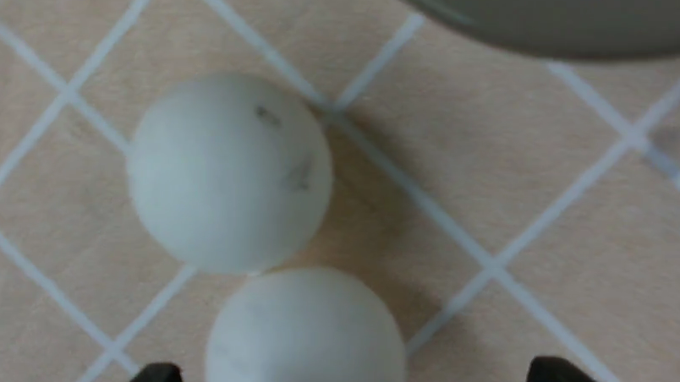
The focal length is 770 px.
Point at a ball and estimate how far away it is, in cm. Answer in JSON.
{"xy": [304, 357], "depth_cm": 13.1}
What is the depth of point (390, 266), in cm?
16.1
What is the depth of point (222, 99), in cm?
13.2
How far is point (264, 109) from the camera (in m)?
0.132
